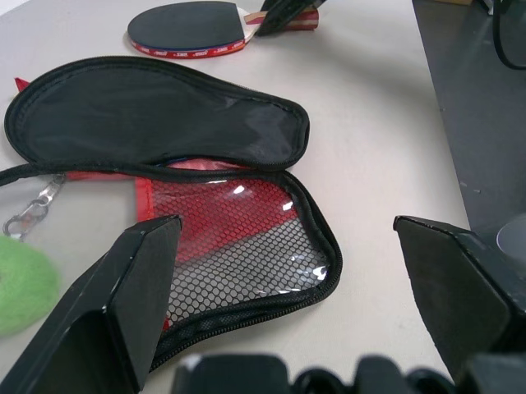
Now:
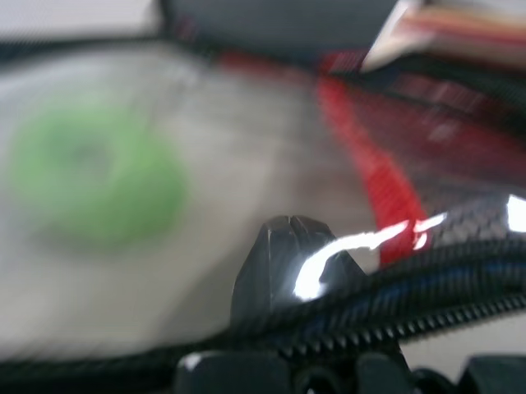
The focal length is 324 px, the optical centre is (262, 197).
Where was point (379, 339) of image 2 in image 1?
on the gripper
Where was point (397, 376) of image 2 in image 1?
on the gripper
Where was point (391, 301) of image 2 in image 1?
on the gripper
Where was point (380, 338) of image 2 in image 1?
on the gripper
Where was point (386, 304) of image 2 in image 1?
on the gripper
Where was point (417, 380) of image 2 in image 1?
on the gripper
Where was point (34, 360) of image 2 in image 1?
on the gripper
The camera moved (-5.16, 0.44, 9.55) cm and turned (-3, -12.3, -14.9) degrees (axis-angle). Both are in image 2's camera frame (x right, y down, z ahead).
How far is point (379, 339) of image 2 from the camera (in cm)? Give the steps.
Match in image 1: it moves with the camera, so can't triangulate
Depth ≈ 6.6 cm
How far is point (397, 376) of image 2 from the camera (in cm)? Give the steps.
Match in image 1: it moves with the camera, so can't triangulate
Depth ≈ 5.3 cm
